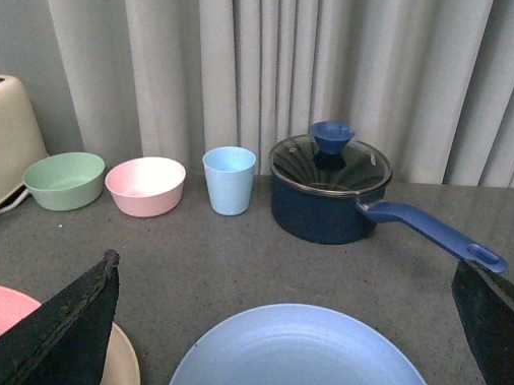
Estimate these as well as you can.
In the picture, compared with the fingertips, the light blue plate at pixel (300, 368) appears lower.
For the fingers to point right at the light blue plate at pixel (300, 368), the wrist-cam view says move down.
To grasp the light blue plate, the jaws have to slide right.
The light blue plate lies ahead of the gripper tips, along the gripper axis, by 16.3 cm.
